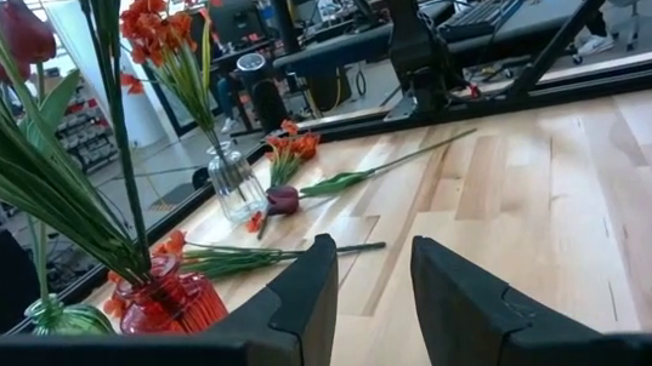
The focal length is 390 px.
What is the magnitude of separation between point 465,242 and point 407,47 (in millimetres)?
372

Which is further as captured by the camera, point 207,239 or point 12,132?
point 207,239

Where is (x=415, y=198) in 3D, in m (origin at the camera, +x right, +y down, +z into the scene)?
(0.107, 0.018, 0.465)

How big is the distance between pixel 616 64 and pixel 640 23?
3.594 metres

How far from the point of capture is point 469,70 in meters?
0.910

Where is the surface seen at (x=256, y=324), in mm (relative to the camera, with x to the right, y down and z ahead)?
(-11, 22, 61)

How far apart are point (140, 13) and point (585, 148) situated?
1.620 ft

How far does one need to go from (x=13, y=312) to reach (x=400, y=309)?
274.7 centimetres

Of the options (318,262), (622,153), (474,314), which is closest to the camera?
(474,314)

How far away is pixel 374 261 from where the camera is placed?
0.380 m

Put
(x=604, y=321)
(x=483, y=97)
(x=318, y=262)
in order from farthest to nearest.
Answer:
(x=483, y=97), (x=604, y=321), (x=318, y=262)

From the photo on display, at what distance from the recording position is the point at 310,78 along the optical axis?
1212mm

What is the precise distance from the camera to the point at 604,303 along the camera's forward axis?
0.253 m

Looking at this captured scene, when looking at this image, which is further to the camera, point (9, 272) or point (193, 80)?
point (9, 272)

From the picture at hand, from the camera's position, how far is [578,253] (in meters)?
0.300

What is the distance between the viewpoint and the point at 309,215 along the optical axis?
51.7 centimetres

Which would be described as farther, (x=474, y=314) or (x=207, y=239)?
(x=207, y=239)

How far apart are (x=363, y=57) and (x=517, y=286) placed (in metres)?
0.829

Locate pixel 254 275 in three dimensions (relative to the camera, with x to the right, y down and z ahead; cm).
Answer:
(-7.7, 10.1, 43.0)

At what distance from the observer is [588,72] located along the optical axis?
23.48 inches

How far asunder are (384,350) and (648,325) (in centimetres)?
16.6

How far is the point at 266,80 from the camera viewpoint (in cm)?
163.7

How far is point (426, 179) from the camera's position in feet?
1.630
